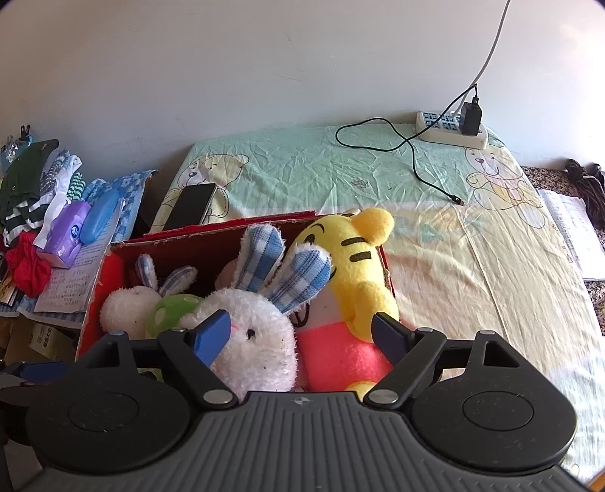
In terms of distance from the camera, does pixel column 169, row 151 exceed pixel column 523, row 265?
=> yep
Camera distance of the point @ column 473, row 265?
=> 352 millimetres
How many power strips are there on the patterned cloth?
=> There is one power strip.
Estimate the depth separation of pixel column 146, row 91 relative to pixel column 288, row 228.
=> 251 millimetres
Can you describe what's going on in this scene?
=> A black gripper reaches in from the bottom of the view, in front of an open container filled with soft toys. Behind it is a surface covered with a pale cloth printed with cartoon animals, with a phone-like dark object, a power strip and a black cable on it. Clothes, papers and other small items are piled on the left, against a plain light wall.
